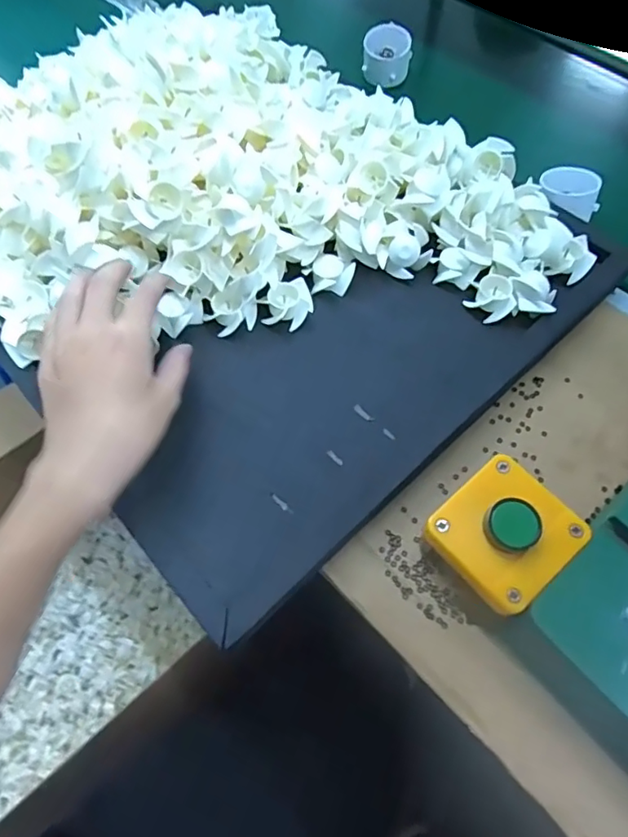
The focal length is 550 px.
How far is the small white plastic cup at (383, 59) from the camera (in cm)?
61.0
